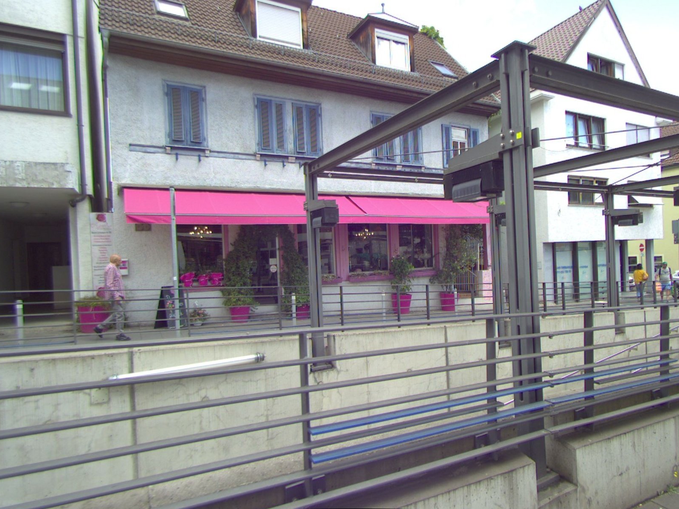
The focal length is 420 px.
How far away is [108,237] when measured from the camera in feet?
33.8

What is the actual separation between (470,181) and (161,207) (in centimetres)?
856

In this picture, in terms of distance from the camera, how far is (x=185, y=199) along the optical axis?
10.3m

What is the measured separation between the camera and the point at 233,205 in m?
10.4

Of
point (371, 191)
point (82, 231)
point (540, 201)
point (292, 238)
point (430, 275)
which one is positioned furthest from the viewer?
point (540, 201)

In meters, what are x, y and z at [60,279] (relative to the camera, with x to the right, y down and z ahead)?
(-8.49, 0.74, 13.20)

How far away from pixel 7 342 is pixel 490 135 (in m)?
9.52

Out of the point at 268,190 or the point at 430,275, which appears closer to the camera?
the point at 268,190

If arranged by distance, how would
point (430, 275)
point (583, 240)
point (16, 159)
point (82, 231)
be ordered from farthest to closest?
point (583, 240)
point (430, 275)
point (82, 231)
point (16, 159)

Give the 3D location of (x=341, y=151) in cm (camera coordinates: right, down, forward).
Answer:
(2, -95, 402)

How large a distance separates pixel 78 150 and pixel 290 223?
5.30 metres

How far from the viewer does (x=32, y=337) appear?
877cm

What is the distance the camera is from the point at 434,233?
14634 millimetres

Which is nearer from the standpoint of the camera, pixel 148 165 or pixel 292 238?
pixel 148 165

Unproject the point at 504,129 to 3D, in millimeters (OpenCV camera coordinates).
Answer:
(884, -645, 2201)

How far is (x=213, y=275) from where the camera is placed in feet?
36.8

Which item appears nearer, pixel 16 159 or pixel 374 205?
pixel 16 159

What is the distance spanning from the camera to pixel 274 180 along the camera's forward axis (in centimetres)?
1205

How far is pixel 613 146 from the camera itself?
4.57 meters

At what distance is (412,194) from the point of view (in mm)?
14161

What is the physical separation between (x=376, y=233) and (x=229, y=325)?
9.04 metres

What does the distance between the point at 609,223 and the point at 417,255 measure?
791 centimetres

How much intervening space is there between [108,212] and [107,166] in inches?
41.0
